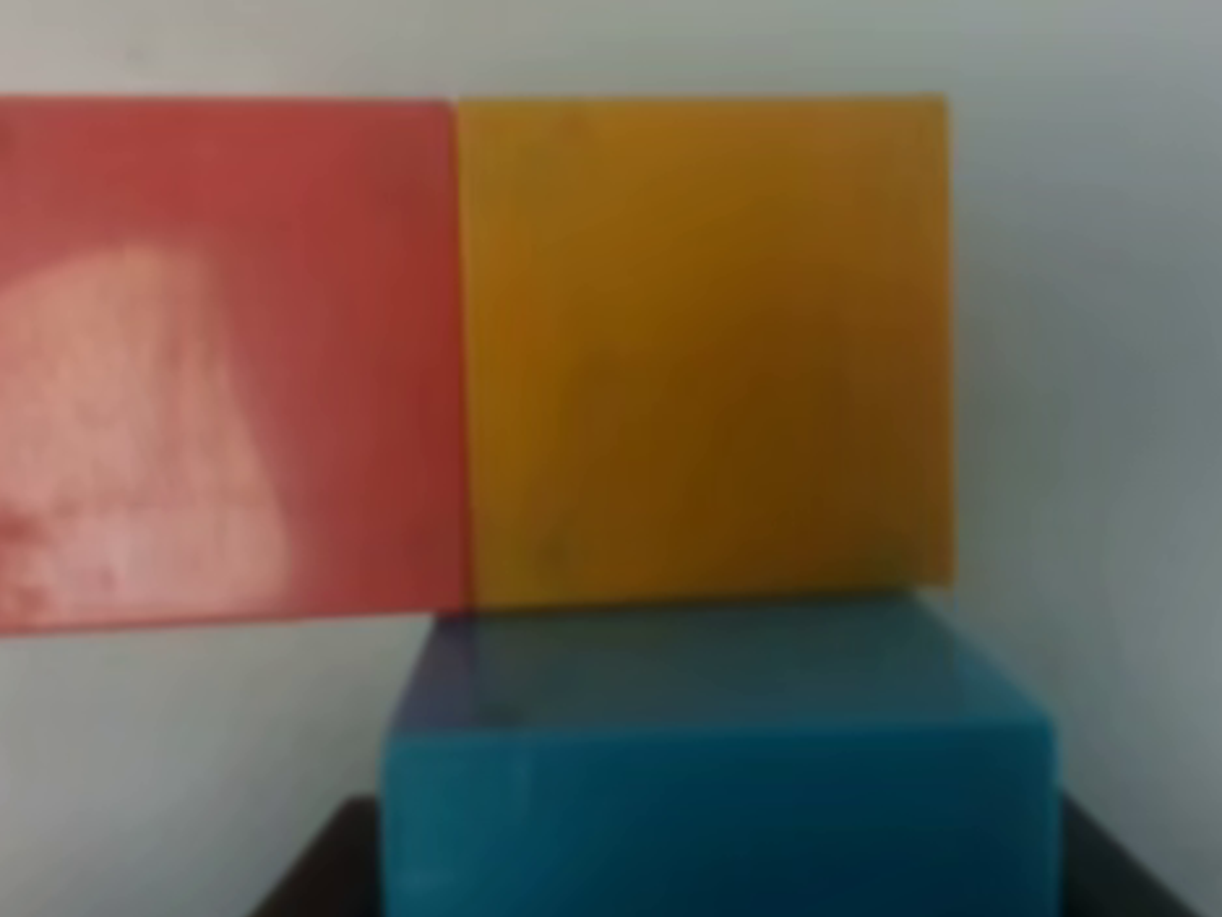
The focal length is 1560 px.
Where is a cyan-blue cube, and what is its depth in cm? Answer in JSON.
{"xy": [710, 845], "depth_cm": 10.2}
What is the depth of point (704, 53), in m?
0.163
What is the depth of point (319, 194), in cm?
12.2
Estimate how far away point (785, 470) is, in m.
0.127
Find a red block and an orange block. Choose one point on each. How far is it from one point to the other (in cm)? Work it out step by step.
Red block: pixel (188, 321), depth ≈ 12.1 cm
Orange block: pixel (710, 282), depth ≈ 12.6 cm
Offset across the image ≈ 4.1 cm
Depth offset = 12.6 − 12.1 = 0.5 cm
Total distance = √(offset across the image² + depth offset²) = √(4.1² + 0.5²) = 4.1 cm
